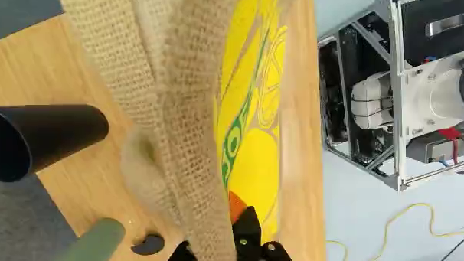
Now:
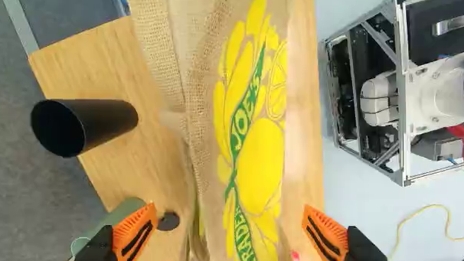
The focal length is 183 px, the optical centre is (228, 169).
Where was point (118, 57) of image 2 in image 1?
[80, 53]
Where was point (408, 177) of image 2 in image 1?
[404, 181]
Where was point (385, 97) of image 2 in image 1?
[377, 100]
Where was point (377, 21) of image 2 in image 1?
[369, 21]
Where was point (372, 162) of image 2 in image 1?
[364, 166]
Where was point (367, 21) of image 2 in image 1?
[358, 20]
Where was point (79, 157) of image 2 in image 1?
[37, 174]
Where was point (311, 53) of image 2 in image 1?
[310, 51]
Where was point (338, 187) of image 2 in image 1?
[328, 189]
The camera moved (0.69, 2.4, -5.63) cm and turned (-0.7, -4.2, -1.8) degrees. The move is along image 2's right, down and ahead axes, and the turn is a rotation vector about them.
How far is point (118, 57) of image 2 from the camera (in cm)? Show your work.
Same point in image 1: (80, 53)
Lens distortion: small
With the camera's turn undone = (80, 53) rotated by (0.7, 4.2, 1.8) degrees = (103, 52)
Shift in x = 103 - 118 = -15 px
Pixels from centre = 103 - 228 = -125 px
Depth = (focal length * move right - pixels from centre * move ahead) / shift = (183 * 0.69 - (-125) * (-5.63)) / (-15) = (126.27 - 703.75) / (-15) = -577.48 / (-15) = 38.5 cm
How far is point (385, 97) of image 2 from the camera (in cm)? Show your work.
Same point in image 1: (377, 100)
Lens distortion: small
With the camera's turn undone = (377, 100) rotated by (0.7, 4.2, 1.8) degrees = (404, 98)
Shift in x = 404 - 385 = 19 px
Pixels from centre = 404 - 228 = 176 px
Depth = (focal length * move right - pixels from centre * move ahead) / shift = (183 * 0.69 - 176 * (-5.63)) / 19 = (126.27 - (-990.88)) / 19 = 1117.15 / 19 = 58.8 cm
